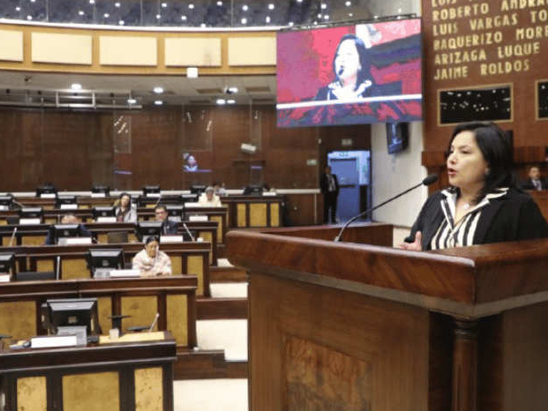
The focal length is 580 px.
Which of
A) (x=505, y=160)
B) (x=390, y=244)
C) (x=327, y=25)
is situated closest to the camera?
(x=505, y=160)

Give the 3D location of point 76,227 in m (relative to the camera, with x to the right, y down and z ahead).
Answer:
(-2.24, 0.26, 6.46)

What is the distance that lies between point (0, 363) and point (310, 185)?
9289 mm

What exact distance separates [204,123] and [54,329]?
924cm

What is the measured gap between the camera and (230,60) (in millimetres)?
9564

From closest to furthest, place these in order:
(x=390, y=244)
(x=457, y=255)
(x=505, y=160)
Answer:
(x=457, y=255) < (x=505, y=160) < (x=390, y=244)

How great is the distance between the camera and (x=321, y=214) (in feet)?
39.5

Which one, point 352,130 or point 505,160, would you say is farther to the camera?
point 352,130

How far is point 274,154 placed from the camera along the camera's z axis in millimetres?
12528

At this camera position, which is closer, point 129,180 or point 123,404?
point 123,404

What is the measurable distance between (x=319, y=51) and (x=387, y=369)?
7.61 m

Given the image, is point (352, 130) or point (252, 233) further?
point (352, 130)

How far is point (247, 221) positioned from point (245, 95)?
353 centimetres

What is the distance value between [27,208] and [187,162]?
497 cm

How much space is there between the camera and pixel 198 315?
587 cm

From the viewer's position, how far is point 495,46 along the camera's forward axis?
6.69 meters

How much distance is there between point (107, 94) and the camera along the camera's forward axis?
40.4 feet

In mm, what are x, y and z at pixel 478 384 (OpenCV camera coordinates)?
(261, 229, 759)

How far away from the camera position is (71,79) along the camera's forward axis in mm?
10444

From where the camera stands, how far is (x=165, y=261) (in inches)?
217

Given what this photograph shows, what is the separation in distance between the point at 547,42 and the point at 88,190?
31.1ft

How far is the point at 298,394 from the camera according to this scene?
3.20 feet

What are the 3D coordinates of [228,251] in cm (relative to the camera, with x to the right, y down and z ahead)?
(-9, 9, 113)
